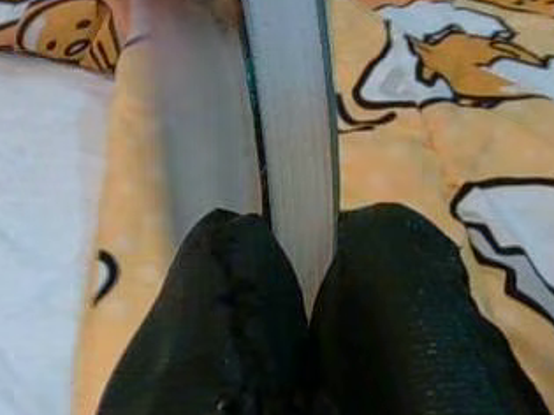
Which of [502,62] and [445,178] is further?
[502,62]

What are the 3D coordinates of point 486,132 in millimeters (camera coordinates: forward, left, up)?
(455, -131, 47)

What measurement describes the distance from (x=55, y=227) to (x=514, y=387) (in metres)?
0.394

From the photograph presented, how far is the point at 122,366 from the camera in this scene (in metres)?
0.073

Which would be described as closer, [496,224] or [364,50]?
[496,224]

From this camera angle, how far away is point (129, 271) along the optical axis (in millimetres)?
368

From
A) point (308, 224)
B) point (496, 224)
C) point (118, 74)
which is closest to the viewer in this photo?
point (308, 224)

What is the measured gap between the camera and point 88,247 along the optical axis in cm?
40.5

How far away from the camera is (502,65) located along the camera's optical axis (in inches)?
23.26

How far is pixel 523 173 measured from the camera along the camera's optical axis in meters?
0.431

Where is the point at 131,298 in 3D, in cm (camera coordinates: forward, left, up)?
(35.6, 7.3, -4.5)

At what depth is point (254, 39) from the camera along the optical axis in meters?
0.082

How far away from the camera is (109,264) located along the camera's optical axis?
1.220 feet

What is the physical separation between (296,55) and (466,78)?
464 mm

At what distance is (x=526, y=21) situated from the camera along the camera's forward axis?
665mm

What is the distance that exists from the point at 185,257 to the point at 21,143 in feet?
1.556

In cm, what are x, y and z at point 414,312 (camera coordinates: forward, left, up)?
(7.0, -1.3, -1.0)

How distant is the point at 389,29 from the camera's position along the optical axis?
21.47 inches

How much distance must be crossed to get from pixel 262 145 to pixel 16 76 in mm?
580

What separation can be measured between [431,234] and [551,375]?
1.041ft

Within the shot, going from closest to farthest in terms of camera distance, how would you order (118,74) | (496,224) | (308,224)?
(308,224), (496,224), (118,74)

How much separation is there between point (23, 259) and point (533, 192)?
296mm
